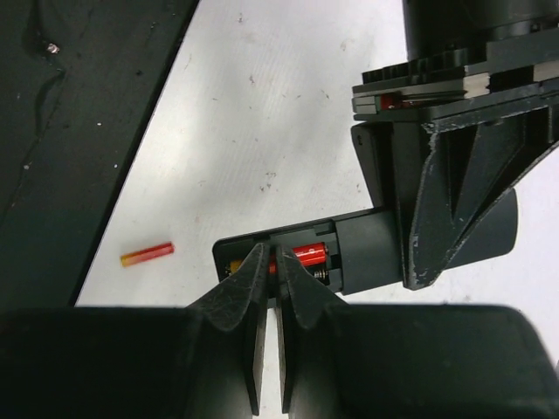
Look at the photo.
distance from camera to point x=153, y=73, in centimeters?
28.2 cm

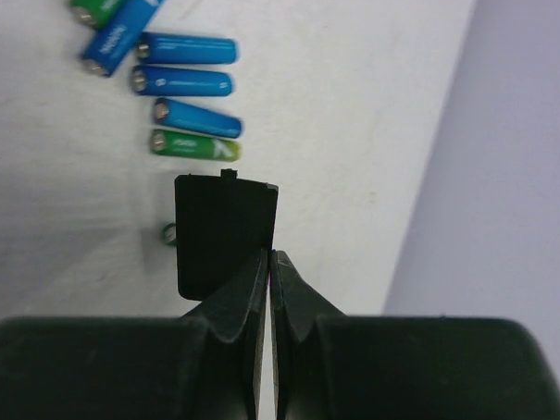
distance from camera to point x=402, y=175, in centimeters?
44.1 cm

